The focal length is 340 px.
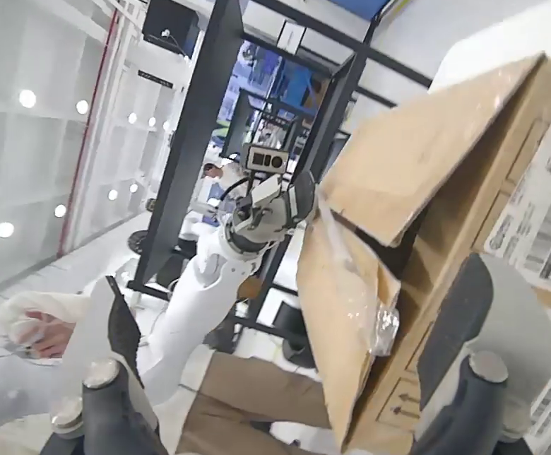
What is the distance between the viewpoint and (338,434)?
0.667ft

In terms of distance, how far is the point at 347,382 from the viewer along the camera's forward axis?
204 millimetres

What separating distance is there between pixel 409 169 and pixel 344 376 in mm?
141

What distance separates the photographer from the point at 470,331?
7.7 centimetres

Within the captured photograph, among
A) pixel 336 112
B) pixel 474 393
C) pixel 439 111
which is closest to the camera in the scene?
pixel 474 393

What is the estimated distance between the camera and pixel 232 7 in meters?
0.842

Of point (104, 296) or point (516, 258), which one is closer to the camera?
point (104, 296)

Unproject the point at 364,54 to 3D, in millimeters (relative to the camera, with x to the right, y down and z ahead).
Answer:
(200, -398, 792)

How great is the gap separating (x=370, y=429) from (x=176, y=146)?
810 mm

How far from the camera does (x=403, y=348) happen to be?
0.603 feet

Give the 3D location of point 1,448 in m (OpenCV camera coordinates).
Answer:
(-0.582, 0.467, 0.710)

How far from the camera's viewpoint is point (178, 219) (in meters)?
1.114

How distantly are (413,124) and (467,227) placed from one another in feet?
0.411

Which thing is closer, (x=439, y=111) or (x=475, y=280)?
(x=475, y=280)

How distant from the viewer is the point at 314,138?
1107mm

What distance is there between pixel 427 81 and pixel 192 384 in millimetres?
952

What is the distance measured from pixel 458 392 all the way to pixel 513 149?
0.468 ft

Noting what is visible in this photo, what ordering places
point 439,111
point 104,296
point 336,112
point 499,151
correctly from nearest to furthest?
point 104,296 → point 499,151 → point 439,111 → point 336,112

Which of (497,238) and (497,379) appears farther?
(497,238)

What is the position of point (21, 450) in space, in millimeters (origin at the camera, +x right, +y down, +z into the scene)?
(-554, 485, 731)

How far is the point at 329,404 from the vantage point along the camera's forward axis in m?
0.229

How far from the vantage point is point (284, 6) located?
77.6 centimetres

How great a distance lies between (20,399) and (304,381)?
63.4 cm
